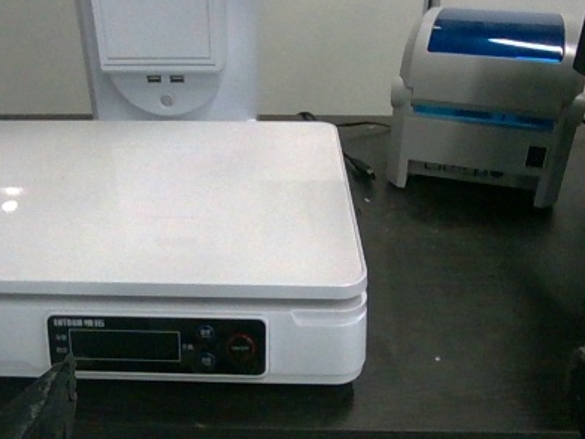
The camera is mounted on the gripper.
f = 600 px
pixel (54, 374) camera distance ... 9.2 cm.
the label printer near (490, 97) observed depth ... 60.2 cm.
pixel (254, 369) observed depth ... 36.1 cm.
